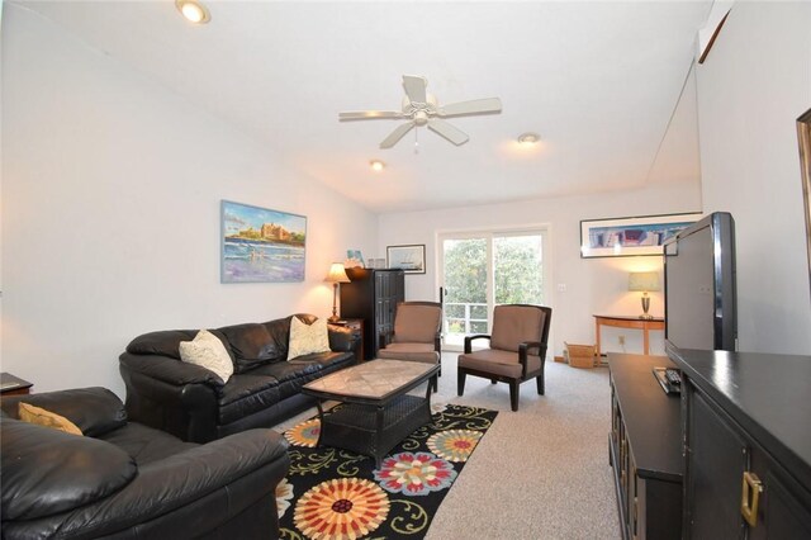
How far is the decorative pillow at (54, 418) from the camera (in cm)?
150.8
